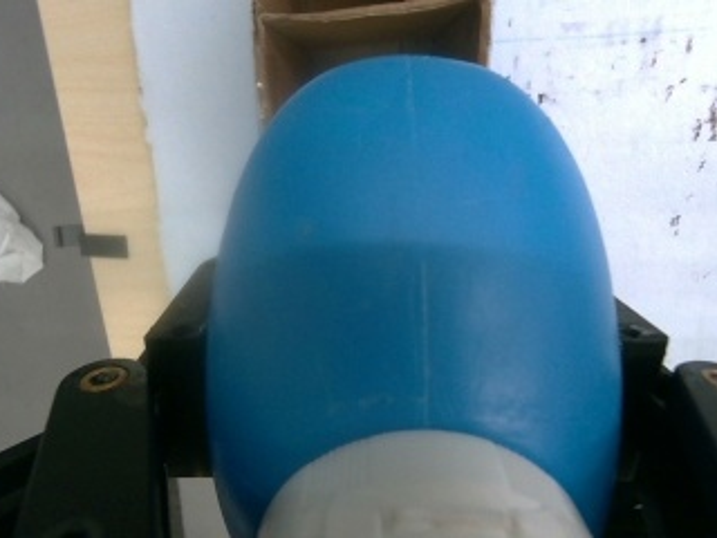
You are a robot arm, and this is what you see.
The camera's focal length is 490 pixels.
<question>Guess how far the spot at pixel (653, 205) is from the lens. Answer in a sentence.</question>
<answer>Looking through the camera, the spot at pixel (653, 205) is about 38.6 centimeters away.</answer>
<question>Guess how far the box located at (368, 28) is from the lens. Answer in a sentence.</question>
<answer>Looking through the camera, the box located at (368, 28) is about 23.7 centimeters away.</answer>
<question>Guess how far the bottle located at (413, 292) is from the lens. Answer in a sentence.</question>
<answer>Looking through the camera, the bottle located at (413, 292) is about 6.4 centimeters away.</answer>
<question>Guess how far the spot at pixel (1, 299) is from the lens. Answer in a sentence.</question>
<answer>Looking through the camera, the spot at pixel (1, 299) is about 111.9 centimeters away.</answer>
<question>Guess how far the spot at pixel (509, 326) is from the lens. Answer in a sentence.</question>
<answer>Looking through the camera, the spot at pixel (509, 326) is about 6.5 centimeters away.</answer>
